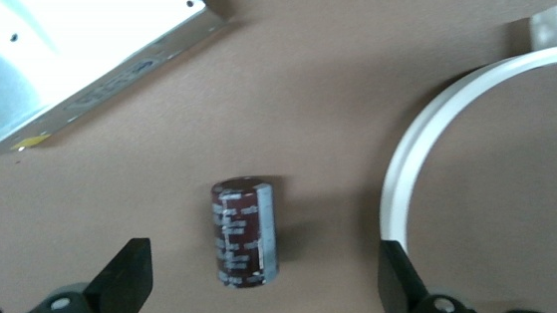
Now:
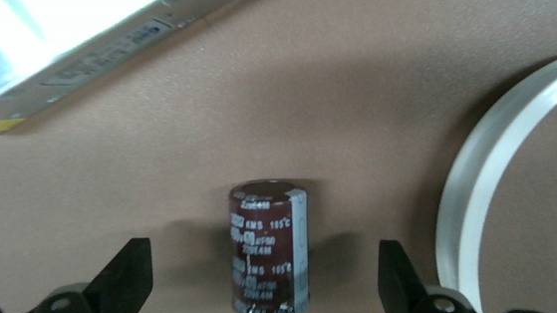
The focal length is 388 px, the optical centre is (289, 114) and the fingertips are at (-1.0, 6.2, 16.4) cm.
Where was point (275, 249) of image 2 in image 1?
[246, 230]
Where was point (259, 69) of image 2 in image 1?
[233, 88]
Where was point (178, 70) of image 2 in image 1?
[170, 92]
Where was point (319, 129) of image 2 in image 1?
[283, 135]
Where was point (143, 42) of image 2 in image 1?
[141, 72]
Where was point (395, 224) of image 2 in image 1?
[347, 210]
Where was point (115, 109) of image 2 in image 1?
[121, 124]
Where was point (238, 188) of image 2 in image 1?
[219, 184]
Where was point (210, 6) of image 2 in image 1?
[193, 41]
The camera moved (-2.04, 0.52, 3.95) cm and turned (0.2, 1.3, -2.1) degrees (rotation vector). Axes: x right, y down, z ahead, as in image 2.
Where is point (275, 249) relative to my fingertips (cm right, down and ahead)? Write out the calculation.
Same point in image 1: (246, 230)
Lens distortion: small
Without the rotation = (246, 230) rotated by (-0.2, -1.3, 2.1) degrees = (233, 230)
Parallax in x = 233 − 275 = -42 px
Pixels from centre = 233 − 289 = -56 px
Depth = (focal length × move right − pixels from centre × move ahead) ÷ parallax = (388 × (-2.04) − (-56) × 3.95) ÷ (-42) = (-791.52 − (-221.2)) ÷ (-42) = -570.32 ÷ (-42) = 13.6 cm
Right of the camera = (x − centre x) × depth ÷ focal length = (275 − 289) × 13.6 ÷ 388 = -0.5 cm
Down from the camera = (y − centre y) × depth ÷ focal length = (249 − 114) × 13.6 ÷ 388 = 4.7 cm
From the fingertips = (right, down, depth) − fingertips = (-0.5, 4.7, 13.6) − (-1.0, 6.2, 16.4) = (0.5, -1.5, -2.8) cm
If I closed now, would that point be between the fingertips? maybe
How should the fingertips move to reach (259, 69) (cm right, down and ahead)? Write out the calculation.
Same point in image 1: (233, 88)
Lens distortion: small
Without the rotation = (233, 88) rotated by (-0.2, -1.3, 2.1) degrees = (225, 87)
Parallax in x = 225 − 259 = -34 px
Pixels from centre = 225 − 289 = -64 px
Depth = (focal length × move right − pixels from centre × move ahead) ÷ parallax = (388 × (-2.04) − (-64) × 3.95) ÷ (-34) = (-791.52 − (-252.8)) ÷ (-34) = -538.72 ÷ (-34) = 15.8 cm
Right of the camera = (x − centre x) × depth ÷ focal length = (259 − 289) × 15.8 ÷ 388 = -1.2 cm
Down from the camera = (y − centre y) × depth ÷ focal length = (69 − 114) × 15.8 ÷ 388 = -1.8 cm
From the fingertips = (right, down, depth) − fingertips = (-1.2, -1.8, 15.8) − (-1.0, 6.2, 16.4) = (-0.2, -8.0, -0.6) cm
If I closed now, would that point be between the fingertips? no
